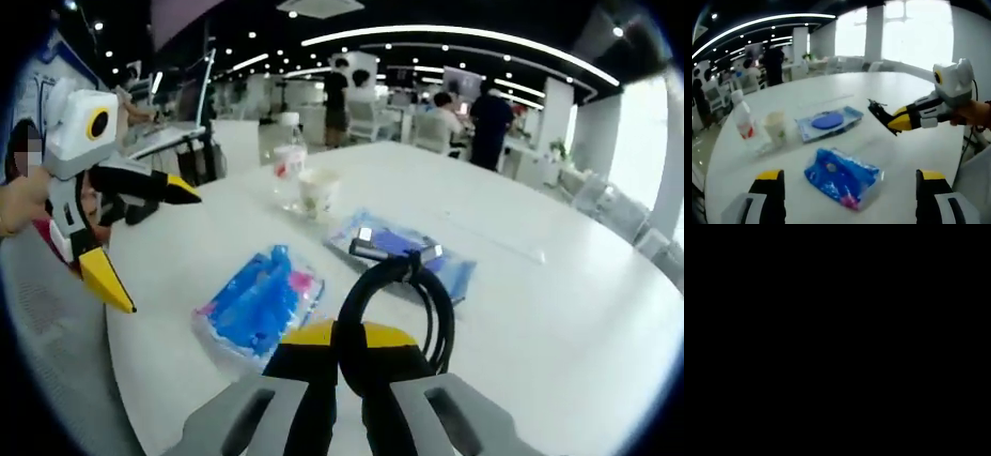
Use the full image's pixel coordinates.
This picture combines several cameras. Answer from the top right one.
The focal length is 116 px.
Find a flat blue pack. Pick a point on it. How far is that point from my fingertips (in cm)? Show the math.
Where the fingertips would meet: at (847, 166), depth ≈ 12.4 cm
Flat blue pack: at (829, 122), depth ≈ 35.7 cm
Forward = object depth − fingertip depth = 35.7 − 12.4 = 23.3 cm
Right of the fingertips ≈ -6.2 cm
Down from the fingertips ≈ -4.8 cm
Distance = √(forward² + right² + down²) = √(23.3² + (-6.2)² + (-4.8)²) = 24.6 cm
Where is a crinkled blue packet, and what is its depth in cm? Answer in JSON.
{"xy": [842, 177], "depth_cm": 18.9}
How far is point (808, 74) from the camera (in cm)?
293.4
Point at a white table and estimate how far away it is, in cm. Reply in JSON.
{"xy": [910, 174], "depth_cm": 21.5}
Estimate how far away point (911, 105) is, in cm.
21.4
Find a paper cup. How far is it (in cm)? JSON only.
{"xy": [776, 127], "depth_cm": 23.4}
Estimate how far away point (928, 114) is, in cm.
16.8
